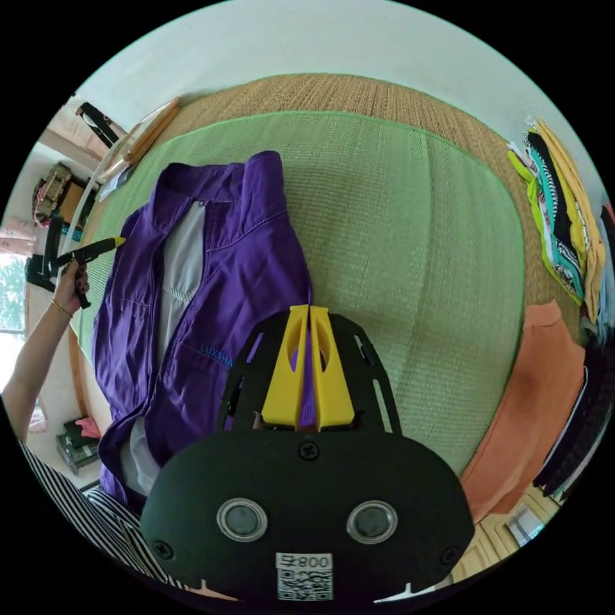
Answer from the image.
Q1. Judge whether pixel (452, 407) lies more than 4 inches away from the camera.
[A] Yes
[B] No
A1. A

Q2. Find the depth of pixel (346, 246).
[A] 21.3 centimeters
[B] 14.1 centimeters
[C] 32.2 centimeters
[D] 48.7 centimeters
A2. A

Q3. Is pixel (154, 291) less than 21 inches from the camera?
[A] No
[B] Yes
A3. B

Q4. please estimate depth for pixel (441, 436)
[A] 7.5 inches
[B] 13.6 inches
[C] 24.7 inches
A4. A

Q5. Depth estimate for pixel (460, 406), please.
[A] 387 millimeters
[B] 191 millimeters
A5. B

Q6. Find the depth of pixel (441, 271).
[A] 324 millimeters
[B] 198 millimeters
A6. B

